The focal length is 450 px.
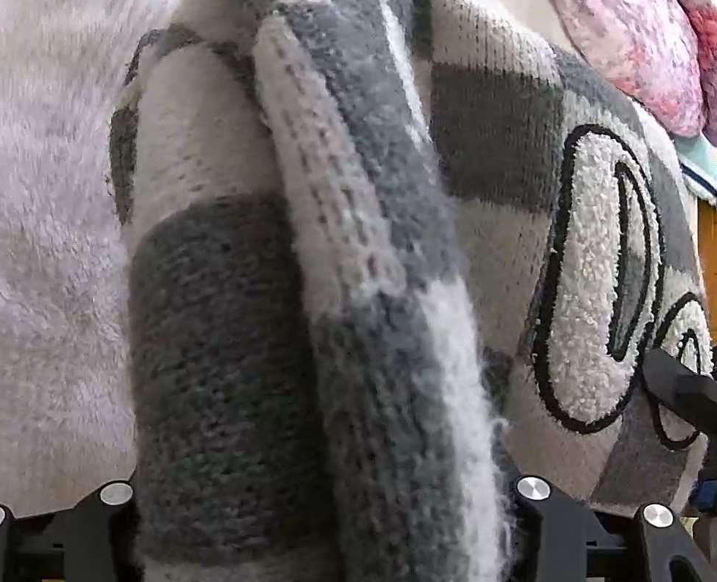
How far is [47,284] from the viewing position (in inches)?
8.57

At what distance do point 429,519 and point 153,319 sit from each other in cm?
5.2

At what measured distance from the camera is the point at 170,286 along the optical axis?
0.222ft

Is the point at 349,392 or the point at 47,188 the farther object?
the point at 47,188

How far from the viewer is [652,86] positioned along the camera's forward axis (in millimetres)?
664

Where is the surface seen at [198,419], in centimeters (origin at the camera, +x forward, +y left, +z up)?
(6.2, 2.3, -1.9)

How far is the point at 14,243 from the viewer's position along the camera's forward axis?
0.202 m

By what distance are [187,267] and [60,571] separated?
64mm

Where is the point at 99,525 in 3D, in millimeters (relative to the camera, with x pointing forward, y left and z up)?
(63, 46, -43)

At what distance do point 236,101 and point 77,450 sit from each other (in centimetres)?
25.7

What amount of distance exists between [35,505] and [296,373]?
27.7 cm

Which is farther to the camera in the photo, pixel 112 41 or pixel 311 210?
pixel 112 41

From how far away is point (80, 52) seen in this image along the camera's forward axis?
0.691 feet

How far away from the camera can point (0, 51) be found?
17.7cm

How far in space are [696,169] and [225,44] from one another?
142.1 centimetres

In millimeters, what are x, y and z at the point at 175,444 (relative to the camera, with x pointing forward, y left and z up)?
(61, 27, -23)

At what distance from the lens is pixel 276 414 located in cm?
6.4

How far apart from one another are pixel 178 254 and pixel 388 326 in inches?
1.38

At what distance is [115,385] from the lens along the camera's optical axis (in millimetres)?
246

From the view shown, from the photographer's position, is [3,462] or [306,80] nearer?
[306,80]

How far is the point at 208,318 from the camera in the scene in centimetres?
6.6
